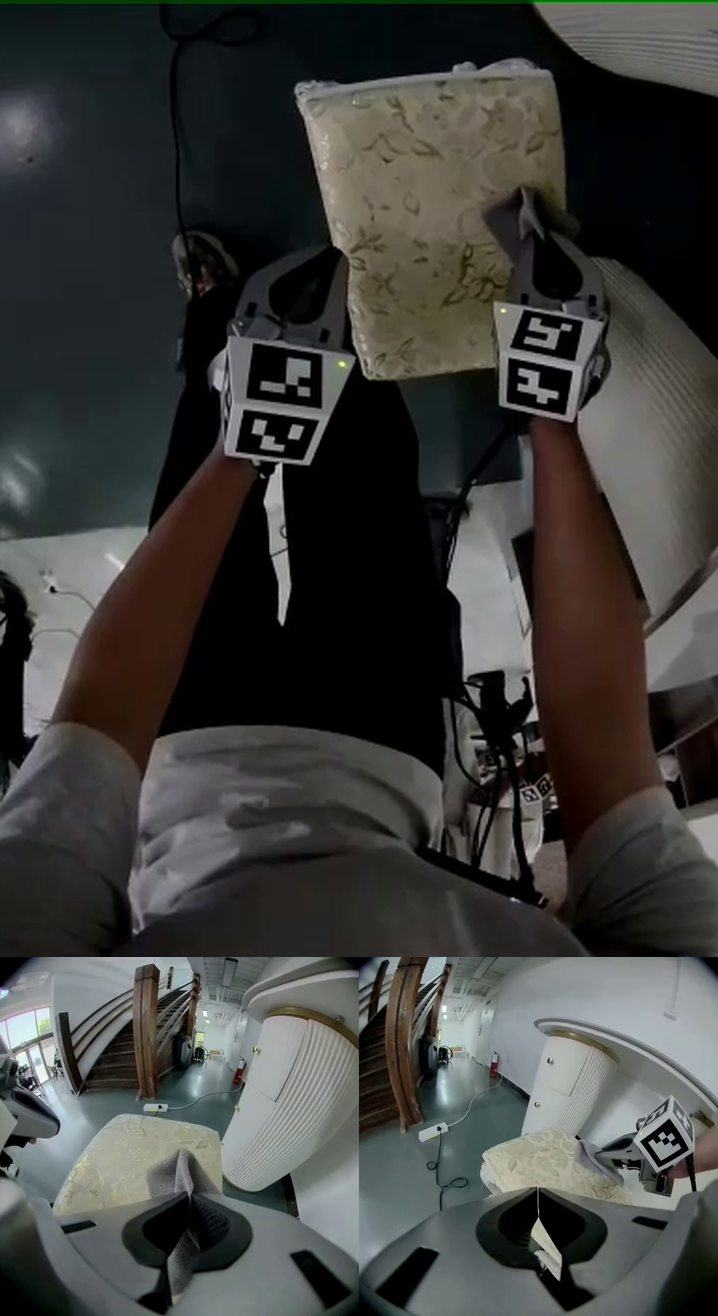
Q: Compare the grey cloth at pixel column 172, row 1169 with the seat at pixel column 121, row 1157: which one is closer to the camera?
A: the grey cloth
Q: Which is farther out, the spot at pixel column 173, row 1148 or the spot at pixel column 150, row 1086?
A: the spot at pixel column 150, row 1086
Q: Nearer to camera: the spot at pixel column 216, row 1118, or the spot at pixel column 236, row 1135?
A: the spot at pixel column 236, row 1135
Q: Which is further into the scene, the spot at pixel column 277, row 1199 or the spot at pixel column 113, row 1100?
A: the spot at pixel column 113, row 1100
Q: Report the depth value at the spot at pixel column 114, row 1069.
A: 135.2 cm
